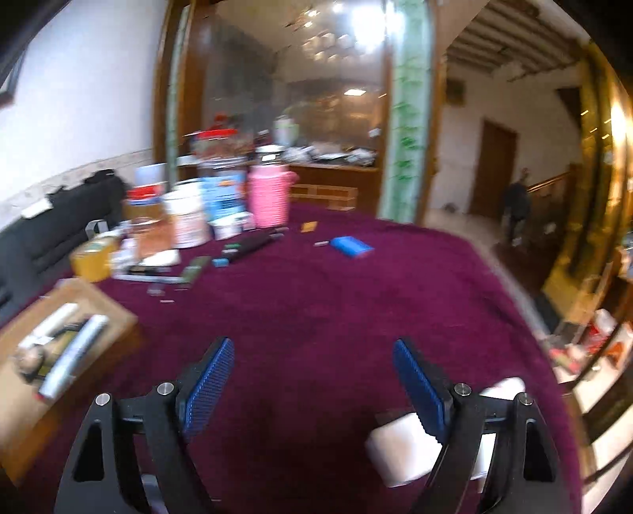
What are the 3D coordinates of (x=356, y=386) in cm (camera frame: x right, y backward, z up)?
(4.1, -20.9, -10.7)

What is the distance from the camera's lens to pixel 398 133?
1093mm

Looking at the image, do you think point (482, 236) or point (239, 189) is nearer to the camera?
point (239, 189)

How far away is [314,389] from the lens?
205 mm

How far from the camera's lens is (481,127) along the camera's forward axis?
309.2 cm

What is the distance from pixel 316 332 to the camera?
27.1cm

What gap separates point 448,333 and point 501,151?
200.20 inches

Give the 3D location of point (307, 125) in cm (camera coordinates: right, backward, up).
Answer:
(-3.2, -119.3, 82.5)

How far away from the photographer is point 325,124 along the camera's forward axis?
1.167 m

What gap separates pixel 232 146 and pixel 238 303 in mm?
361

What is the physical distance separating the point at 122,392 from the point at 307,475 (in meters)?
0.188

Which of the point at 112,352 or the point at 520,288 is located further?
the point at 520,288

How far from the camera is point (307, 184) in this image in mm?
1177

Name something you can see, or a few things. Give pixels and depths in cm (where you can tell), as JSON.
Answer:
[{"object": "white block", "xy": [400, 447], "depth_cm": 13.4}, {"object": "pink ribbed container", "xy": [271, 198], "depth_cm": 50.5}, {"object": "yellow tape roll", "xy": [93, 257]}, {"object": "blue box", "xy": [350, 245], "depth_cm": 45.4}]

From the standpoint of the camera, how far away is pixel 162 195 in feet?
1.181

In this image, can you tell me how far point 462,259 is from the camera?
0.471 metres

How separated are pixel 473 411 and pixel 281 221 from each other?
0.534 metres

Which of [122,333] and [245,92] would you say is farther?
[245,92]
